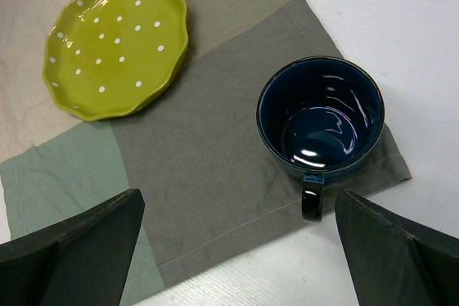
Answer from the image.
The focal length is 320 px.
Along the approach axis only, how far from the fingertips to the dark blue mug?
14.6 cm.
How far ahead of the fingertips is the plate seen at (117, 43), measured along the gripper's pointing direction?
27.3 cm.
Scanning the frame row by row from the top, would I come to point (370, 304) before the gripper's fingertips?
No.
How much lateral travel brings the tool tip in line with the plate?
Left 14.8 cm.
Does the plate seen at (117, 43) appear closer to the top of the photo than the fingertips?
Yes.
